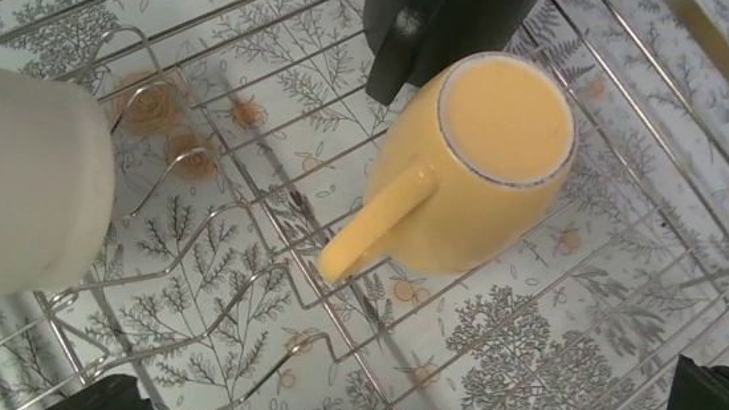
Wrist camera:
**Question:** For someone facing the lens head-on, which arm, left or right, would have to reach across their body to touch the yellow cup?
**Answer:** right

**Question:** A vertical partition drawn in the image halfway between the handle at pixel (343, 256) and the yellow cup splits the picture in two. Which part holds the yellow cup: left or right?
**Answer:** right

